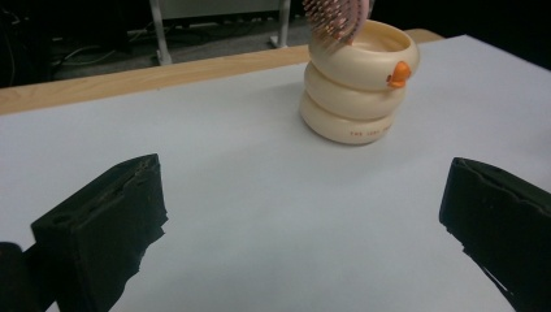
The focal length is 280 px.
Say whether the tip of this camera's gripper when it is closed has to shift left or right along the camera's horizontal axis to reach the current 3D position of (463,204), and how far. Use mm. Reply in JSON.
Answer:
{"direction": "right", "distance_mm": 44}

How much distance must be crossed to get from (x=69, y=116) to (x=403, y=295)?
350mm

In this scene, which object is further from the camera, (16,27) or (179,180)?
(16,27)

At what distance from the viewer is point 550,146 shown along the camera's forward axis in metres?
0.324

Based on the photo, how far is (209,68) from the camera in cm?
43.3

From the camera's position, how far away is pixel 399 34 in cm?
27.0

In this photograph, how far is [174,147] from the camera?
27.5cm

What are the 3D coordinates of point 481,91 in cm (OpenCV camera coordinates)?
(29.8, -9.4, 40.5)

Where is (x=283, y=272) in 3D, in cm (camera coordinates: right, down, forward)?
(0.6, 8.1, 19.6)

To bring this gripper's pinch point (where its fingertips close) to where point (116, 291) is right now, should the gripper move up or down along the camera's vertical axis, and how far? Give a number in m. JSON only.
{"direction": "down", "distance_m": 0.024}

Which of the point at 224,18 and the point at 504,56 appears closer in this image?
the point at 504,56

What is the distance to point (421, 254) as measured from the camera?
0.214 m

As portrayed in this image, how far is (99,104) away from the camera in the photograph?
12.35 inches

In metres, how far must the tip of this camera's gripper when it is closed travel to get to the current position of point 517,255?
0.069

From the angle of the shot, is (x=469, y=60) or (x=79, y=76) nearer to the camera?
(x=469, y=60)

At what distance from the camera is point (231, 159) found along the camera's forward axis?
0.270m

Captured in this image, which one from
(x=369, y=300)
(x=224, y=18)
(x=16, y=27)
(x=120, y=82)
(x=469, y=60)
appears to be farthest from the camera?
(x=224, y=18)

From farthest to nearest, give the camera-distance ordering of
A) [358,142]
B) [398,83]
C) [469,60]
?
[469,60] > [358,142] > [398,83]

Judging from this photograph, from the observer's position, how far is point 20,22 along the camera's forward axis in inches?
49.02

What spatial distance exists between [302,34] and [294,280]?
212.4 centimetres

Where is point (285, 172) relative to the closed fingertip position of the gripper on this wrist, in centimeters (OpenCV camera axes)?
(-0.1, 0.7, 15.0)

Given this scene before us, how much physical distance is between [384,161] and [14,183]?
328mm

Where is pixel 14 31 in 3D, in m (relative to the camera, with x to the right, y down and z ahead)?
(-1.058, -0.506, 1.141)

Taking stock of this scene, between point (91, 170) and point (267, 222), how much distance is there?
0.161 meters

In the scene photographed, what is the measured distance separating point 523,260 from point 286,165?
0.690ft

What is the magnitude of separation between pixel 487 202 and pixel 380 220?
6.64 inches

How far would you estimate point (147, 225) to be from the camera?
0.077 metres
